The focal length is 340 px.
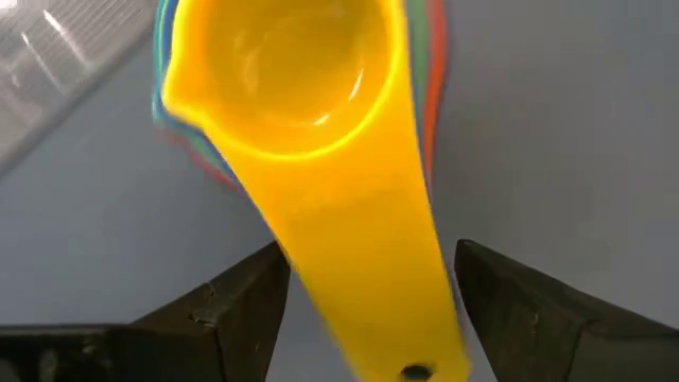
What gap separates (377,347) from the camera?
0.306 feet

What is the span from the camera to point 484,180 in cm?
14.9

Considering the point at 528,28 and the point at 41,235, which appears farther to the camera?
the point at 41,235

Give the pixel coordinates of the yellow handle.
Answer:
(361, 244)

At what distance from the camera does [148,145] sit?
161 millimetres

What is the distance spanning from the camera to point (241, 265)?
0.084 metres

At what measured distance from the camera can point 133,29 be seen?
15.8 cm

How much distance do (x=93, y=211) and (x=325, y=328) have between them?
0.411 feet

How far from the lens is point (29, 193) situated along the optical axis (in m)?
0.168

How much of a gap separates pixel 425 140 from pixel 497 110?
0.033 metres

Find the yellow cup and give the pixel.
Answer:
[286, 64]

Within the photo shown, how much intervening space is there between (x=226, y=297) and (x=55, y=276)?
159 millimetres

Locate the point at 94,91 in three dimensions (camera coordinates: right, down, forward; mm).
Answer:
(-118, -49, 162)

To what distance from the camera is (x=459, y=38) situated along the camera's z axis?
147mm

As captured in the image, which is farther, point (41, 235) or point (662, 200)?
point (41, 235)

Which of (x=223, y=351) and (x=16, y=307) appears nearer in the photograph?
(x=223, y=351)

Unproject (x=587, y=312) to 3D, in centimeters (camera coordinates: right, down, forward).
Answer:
(4.5, 2.2, 6.2)

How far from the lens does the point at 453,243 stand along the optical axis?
151 mm

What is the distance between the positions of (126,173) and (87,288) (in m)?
0.061
